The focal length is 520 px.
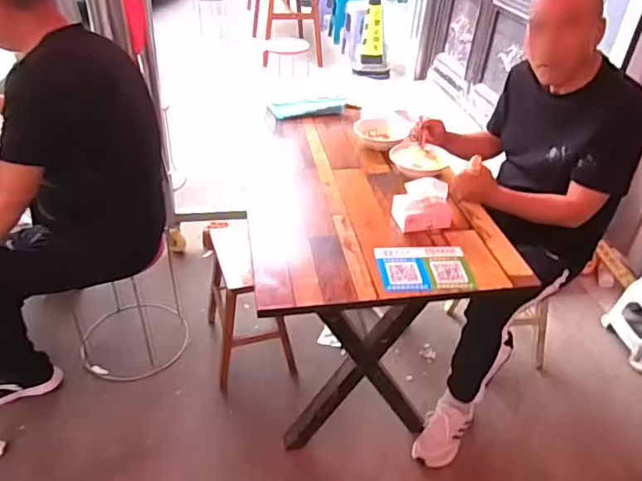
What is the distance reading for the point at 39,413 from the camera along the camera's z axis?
1630mm

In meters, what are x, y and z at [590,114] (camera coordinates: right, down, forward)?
(0.727, -0.339, 1.406)

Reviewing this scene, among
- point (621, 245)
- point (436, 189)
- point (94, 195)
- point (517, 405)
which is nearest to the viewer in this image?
point (436, 189)

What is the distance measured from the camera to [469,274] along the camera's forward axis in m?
1.118

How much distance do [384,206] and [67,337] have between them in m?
1.265

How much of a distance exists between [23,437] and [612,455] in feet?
5.631

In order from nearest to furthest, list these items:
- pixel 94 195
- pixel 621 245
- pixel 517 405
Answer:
pixel 94 195 < pixel 517 405 < pixel 621 245

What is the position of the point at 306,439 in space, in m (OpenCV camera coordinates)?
(-0.043, 0.585, 1.533)

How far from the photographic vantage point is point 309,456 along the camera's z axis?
5.115ft

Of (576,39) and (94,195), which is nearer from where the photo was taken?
(576,39)

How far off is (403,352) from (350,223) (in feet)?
2.741

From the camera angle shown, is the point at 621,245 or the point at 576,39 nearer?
the point at 576,39

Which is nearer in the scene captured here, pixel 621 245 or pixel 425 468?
pixel 425 468

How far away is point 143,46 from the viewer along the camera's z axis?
70.55 inches

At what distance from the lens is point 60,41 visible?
126.3cm

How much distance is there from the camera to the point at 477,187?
1325 mm

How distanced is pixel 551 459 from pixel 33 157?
1.629 metres

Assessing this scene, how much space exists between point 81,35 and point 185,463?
3.854 feet

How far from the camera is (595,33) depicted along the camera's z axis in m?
1.258

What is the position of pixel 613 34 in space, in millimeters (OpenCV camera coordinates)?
(1160, -818, 2066)

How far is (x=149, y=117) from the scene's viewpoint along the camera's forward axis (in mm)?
1515

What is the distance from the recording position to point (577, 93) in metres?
1.401

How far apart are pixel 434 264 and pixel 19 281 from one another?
45.59 inches
